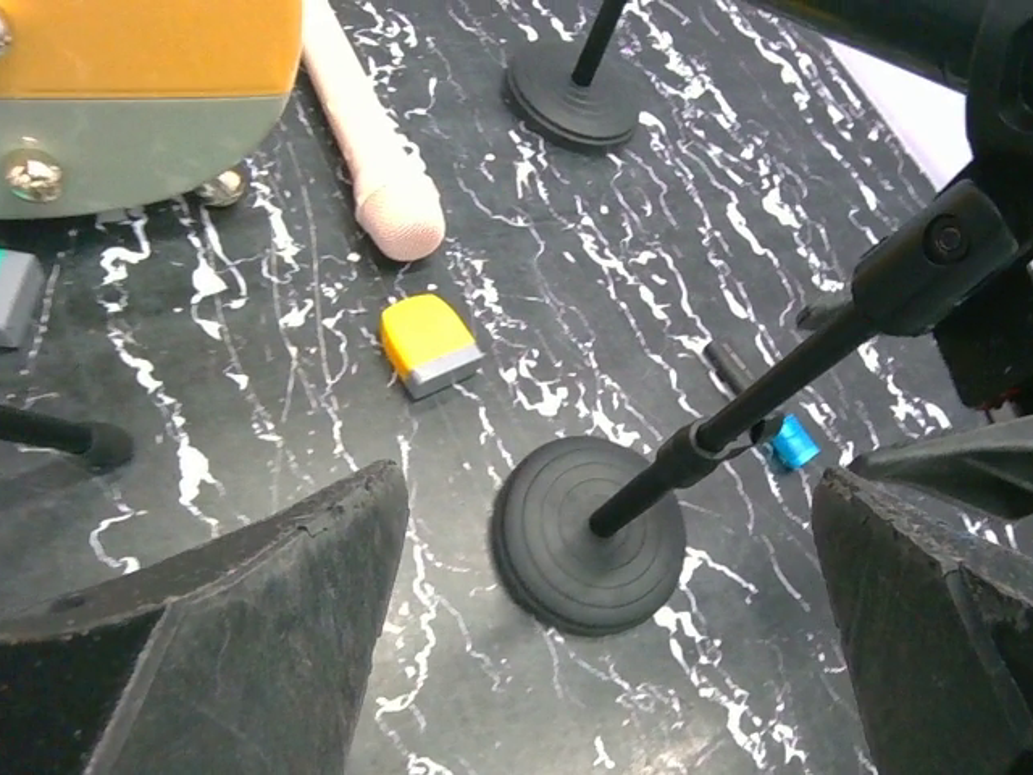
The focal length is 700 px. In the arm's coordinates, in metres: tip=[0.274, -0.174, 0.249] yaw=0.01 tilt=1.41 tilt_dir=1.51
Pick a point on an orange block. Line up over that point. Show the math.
Orange block: pixel (426, 343)
Going straight down, the gripper lands at: (418, 651)
Error right in the image ~ -0.021 m
Error up in the image ~ 0.159 m
Image right, in the arm's axes = (cos(yaw), sin(yaw)) = (cos(0.01), sin(0.01)) = (1.000, 0.010)
Image up, in the arm's axes = (-sin(yaw), cos(yaw)) = (-0.010, 1.000)
Move = error right * image right + error up * image up = -0.021 * (1.000, 0.010) + 0.159 * (-0.010, 1.000) = (-0.023, 0.159) m
Goal = tip + move = (0.274, -0.174) + (-0.023, 0.159) = (0.251, -0.015) m
Distance to move = sqrt((-0.023)**2 + 0.159**2) = 0.161 m
Lined up before moving (within 0.02 m)? 0.161 >= 0.02, so no
